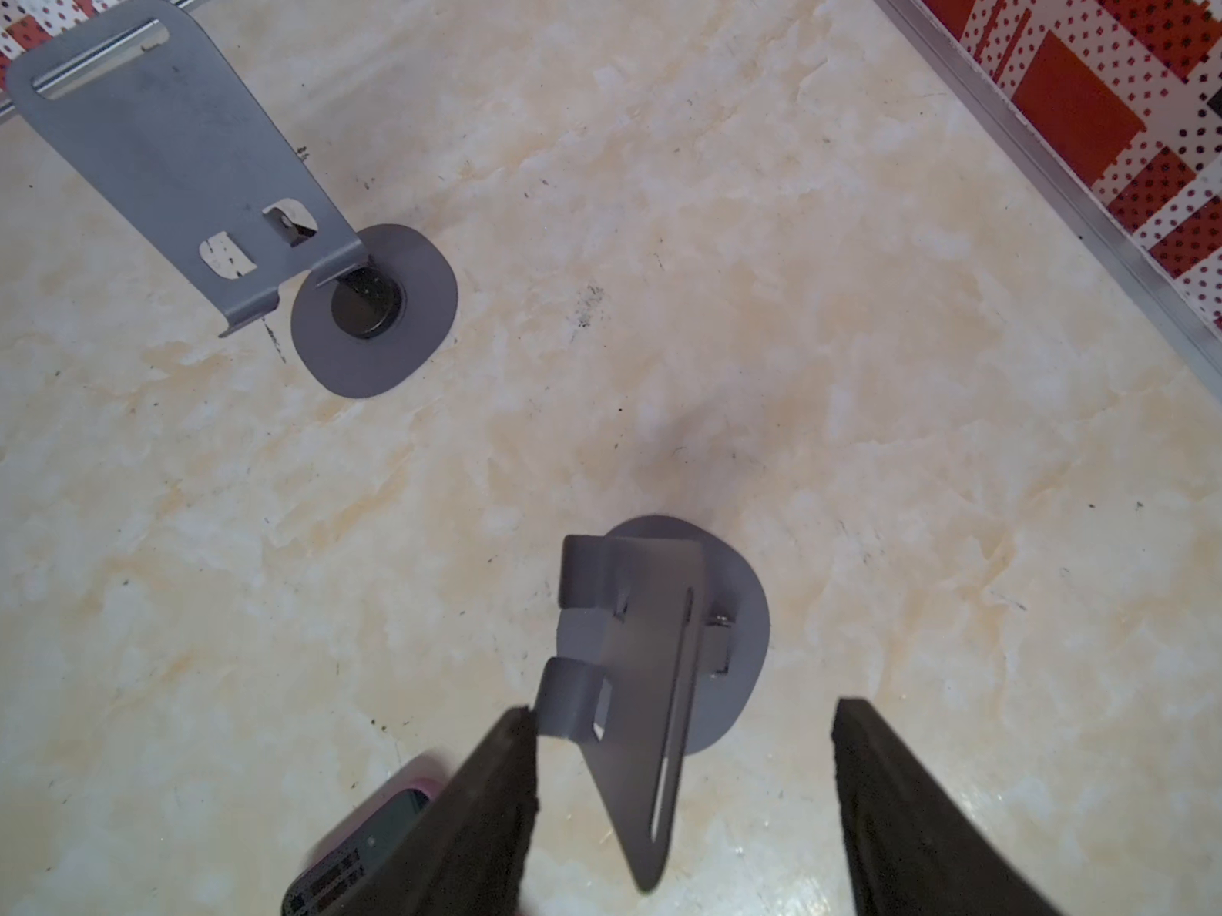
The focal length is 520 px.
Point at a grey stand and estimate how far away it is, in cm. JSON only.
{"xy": [149, 113], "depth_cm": 16.6}
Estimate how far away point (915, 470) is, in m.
0.215
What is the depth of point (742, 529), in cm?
21.7
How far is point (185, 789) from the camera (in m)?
0.219
